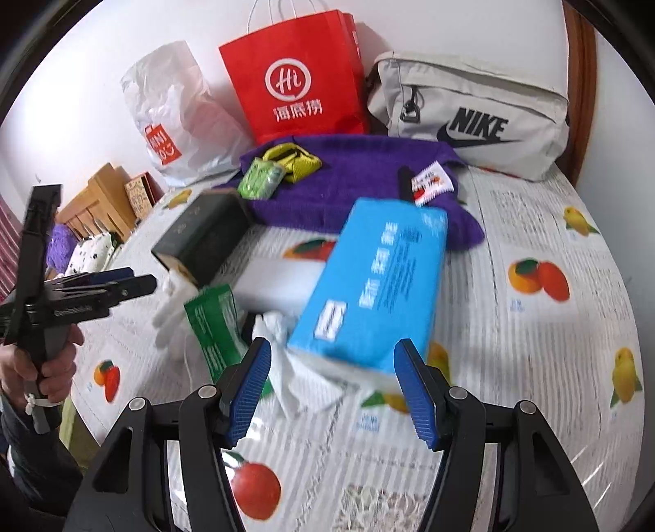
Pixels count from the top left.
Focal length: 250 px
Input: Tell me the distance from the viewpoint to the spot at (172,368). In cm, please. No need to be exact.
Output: 22 cm.
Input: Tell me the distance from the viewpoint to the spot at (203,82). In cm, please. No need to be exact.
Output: 34 cm.
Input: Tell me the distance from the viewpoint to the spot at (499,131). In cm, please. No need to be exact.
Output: 27 cm.
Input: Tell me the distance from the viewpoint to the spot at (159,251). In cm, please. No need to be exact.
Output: 25 cm.
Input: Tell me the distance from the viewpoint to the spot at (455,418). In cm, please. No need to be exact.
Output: 6 cm.
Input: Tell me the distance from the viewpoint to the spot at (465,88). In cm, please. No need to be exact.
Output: 26 cm.
